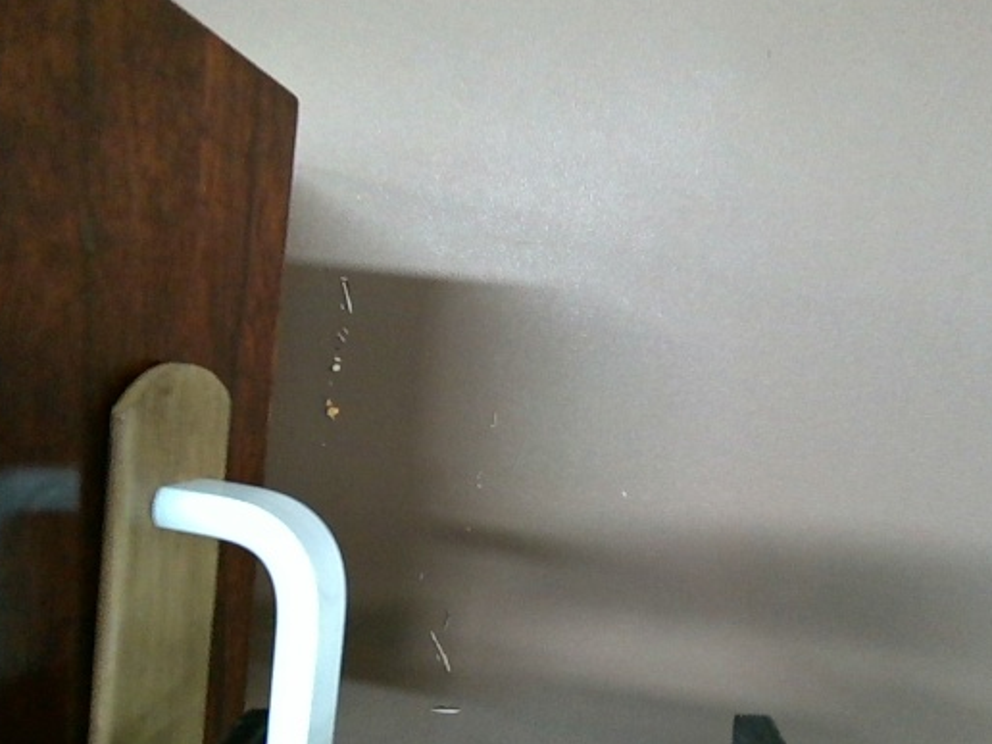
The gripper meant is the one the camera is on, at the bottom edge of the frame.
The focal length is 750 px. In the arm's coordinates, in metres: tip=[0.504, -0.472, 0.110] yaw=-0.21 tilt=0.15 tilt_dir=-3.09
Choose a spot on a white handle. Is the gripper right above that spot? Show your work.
White handle: at (297, 693)
Spot straight below the gripper: (579, 571)
Error right in the picture ≈ -0.031 m
Error up in the picture ≈ 0.024 m, ignoring height (the point only appears below the landing spot because of the viewpoint)
Picture right, in the arm's axes = (cos(yaw), sin(yaw)) = (cos(-0.21), sin(-0.21)) = (0.978, -0.208)
Picture up, in the arm's axes = (-sin(yaw), cos(yaw)) = (0.208, 0.978)
Move = error right × picture right + error up × picture up = -0.031 × (0.978, -0.208) + 0.024 × (0.208, 0.978) = (-0.025, 0.030) m
Goal = tip + move = (0.504, -0.472) + (-0.025, 0.030) = (0.479, -0.442) m
Distance to move = √((-0.025)² + 0.030²) = 0.039 m
Lined up (within 0.02 m)? 0.039 ≥ 0.02, so no
